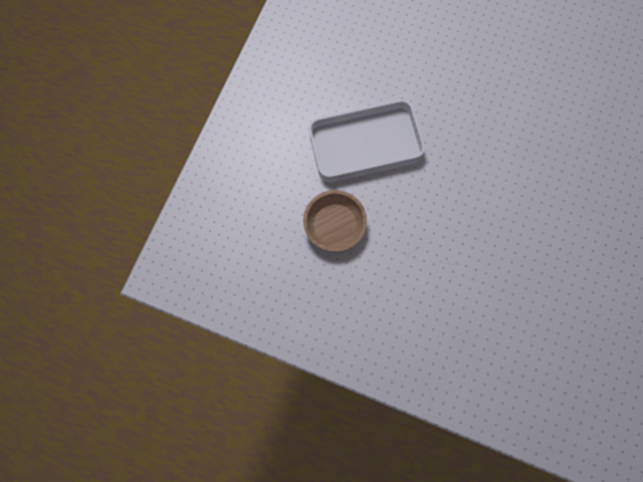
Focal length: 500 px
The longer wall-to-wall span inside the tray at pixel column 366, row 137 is 11.9 cm.
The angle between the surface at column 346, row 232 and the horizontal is 1°.
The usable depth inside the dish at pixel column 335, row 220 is 1.7 cm.
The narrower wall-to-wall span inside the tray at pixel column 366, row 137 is 7.0 cm.
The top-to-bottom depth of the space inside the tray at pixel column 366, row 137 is 1.6 cm.
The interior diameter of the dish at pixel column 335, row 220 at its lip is 6.2 cm.
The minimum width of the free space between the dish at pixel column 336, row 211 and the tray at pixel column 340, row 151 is 1.7 cm.
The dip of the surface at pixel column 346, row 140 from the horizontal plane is 0°.
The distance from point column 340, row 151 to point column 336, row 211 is 7.4 cm.
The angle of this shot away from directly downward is 14°.
